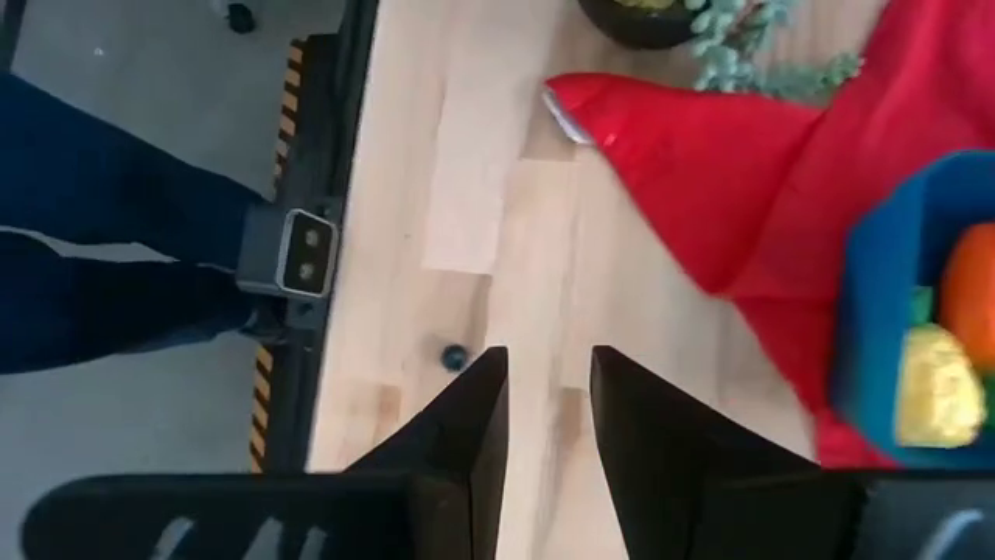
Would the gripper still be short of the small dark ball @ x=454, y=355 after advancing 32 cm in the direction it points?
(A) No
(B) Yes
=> (A)
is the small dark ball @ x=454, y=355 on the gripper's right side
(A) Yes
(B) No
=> (B)
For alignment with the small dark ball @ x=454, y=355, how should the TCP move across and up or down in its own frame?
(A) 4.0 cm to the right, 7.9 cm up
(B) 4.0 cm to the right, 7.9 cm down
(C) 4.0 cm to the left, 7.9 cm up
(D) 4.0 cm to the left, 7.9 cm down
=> (D)
